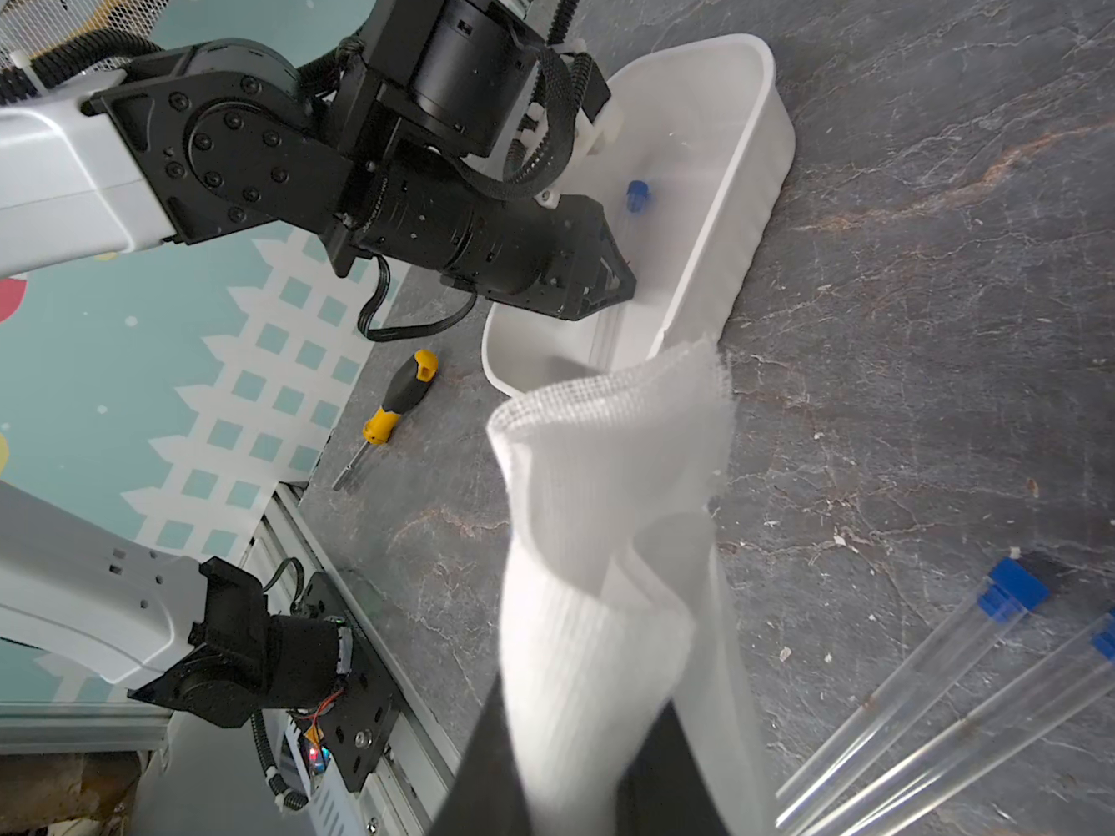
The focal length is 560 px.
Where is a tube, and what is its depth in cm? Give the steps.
Pixel: (1012, 592)
Edges: (777, 818), (1029, 573)
Span in pixels = sqrt((1029 - 777)**2 + (818 - 573)**2) = 351 px
True span ~ 13.9 cm
Distance from the camera = focal length * true span / span in pixels = 560 * 13.9 / 351 = 22.2 cm
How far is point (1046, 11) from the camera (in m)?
0.289
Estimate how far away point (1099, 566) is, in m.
0.203
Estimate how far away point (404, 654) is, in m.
0.440
